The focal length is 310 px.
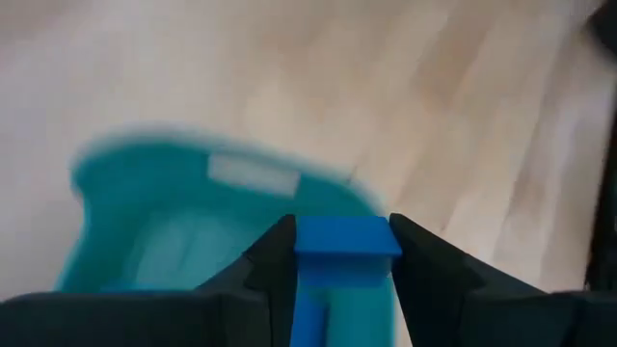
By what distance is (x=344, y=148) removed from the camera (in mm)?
324

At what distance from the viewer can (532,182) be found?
0.375m

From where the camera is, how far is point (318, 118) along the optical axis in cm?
32.7

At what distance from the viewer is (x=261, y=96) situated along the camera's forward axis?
0.314 metres

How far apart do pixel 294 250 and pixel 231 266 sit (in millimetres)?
20

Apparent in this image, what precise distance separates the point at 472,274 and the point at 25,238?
0.882 feet

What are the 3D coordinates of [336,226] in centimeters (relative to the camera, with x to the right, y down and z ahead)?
(0.8, 1.5, 9.4)

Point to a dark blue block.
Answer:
[348, 239]

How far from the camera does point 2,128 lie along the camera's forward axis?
8.97 inches

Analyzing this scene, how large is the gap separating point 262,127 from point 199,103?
0.062 meters

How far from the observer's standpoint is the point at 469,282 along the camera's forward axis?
62 millimetres

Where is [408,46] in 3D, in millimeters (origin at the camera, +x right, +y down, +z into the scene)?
(123, -165, 394)

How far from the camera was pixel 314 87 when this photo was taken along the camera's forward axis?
13.39 inches

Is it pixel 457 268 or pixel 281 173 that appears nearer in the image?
pixel 457 268

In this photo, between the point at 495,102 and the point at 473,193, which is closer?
the point at 473,193

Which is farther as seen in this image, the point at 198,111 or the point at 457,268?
the point at 198,111

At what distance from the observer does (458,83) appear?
1.325 feet

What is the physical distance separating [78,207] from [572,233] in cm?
48.8
